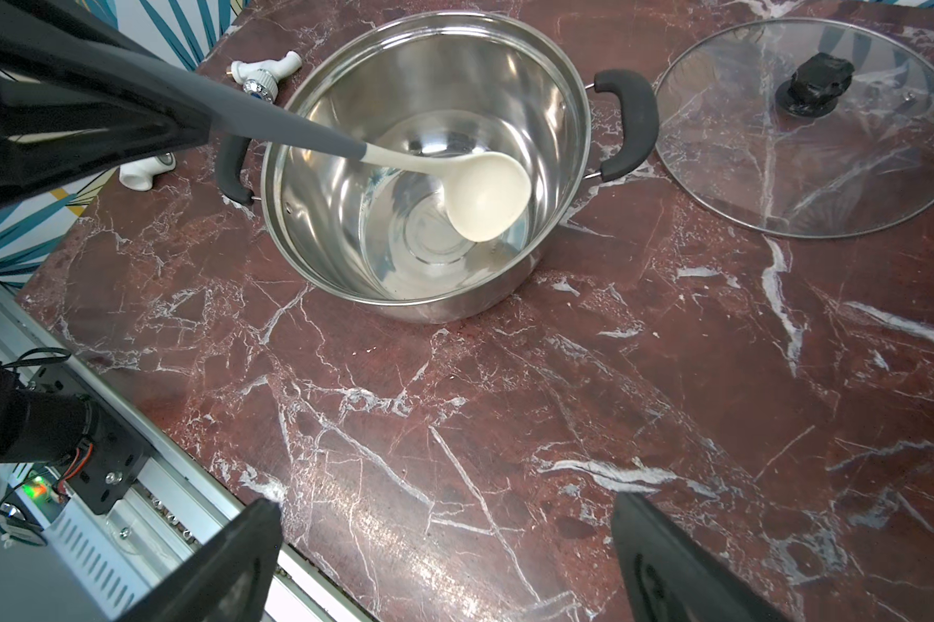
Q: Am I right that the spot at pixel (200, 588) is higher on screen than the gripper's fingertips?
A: no
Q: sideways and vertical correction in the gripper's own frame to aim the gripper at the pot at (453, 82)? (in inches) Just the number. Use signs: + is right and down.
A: [0.3, -4.7]
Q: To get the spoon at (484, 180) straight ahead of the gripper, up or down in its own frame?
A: up
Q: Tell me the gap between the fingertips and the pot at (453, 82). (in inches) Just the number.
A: 14.0
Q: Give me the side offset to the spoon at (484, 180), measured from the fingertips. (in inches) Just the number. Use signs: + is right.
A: 1.3
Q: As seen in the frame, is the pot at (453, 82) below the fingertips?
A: no
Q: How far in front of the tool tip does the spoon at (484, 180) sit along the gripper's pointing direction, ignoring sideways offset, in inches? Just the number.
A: 10.1
